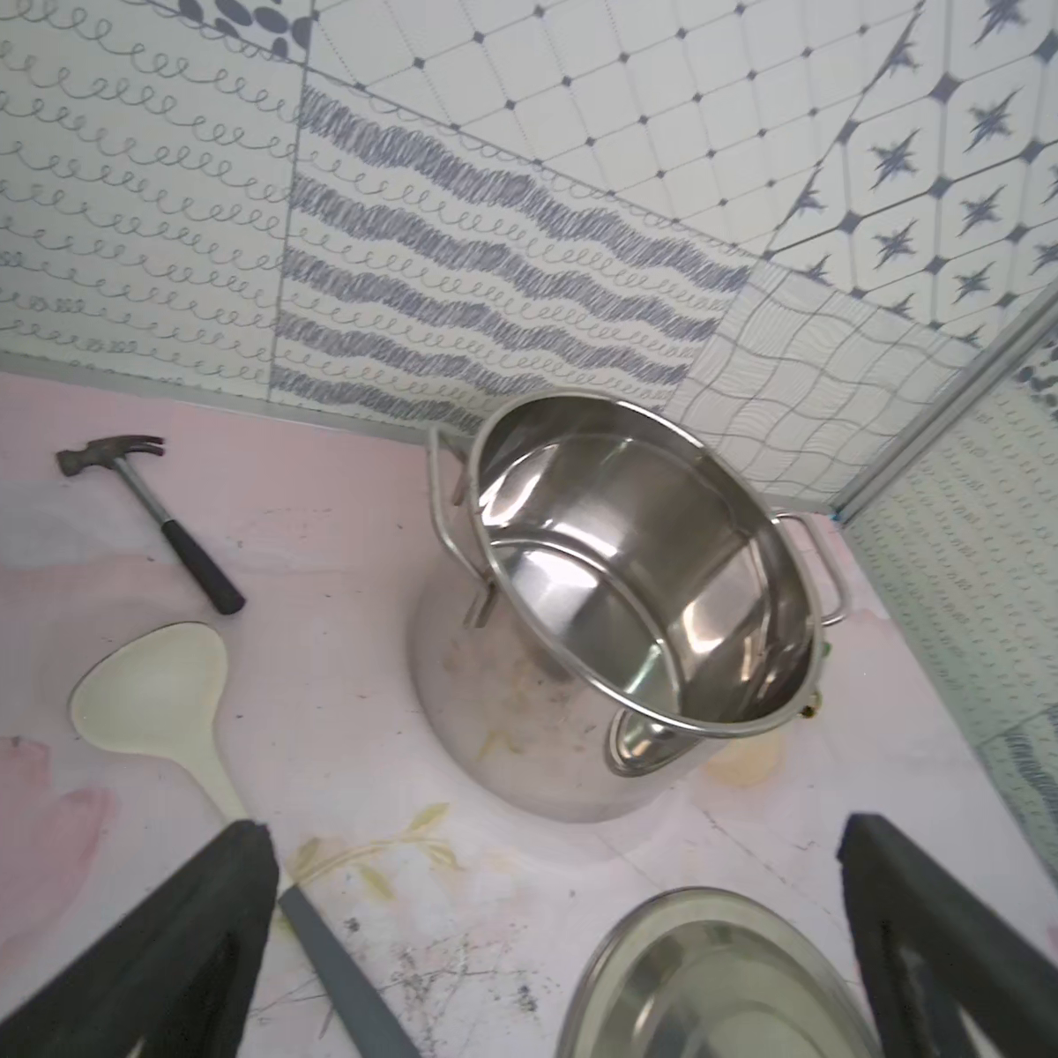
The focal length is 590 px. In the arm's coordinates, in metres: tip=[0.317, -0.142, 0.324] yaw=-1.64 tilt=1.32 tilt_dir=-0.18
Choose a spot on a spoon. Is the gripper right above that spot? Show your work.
Spoon: at (151, 686)
Spot straight below the gripper: below the picture
Offset right in the picture ≈ -0.151 m
Offset up in the picture ≈ 0.168 m
Picture right, in the arm's axes = (cos(yaw), sin(yaw)) = (cos(-1.64), sin(-1.64)) = (-0.069, -0.998)
Picture up, in the arm's axes = (-sin(yaw), cos(yaw)) = (0.998, -0.069)
Move = offset right * picture right + offset up * picture up = -0.151 * (-0.069, -0.998) + 0.168 * (0.998, -0.069) = (0.178, 0.139) m
Target = tip + move = (0.317, -0.142) + (0.178, 0.139) = (0.495, -0.003) m
Distance to move = sqrt(0.178^2 + 0.139^2) = 0.226 m
Lined up (within 0.02 m)? 0.226 >= 0.02, so no
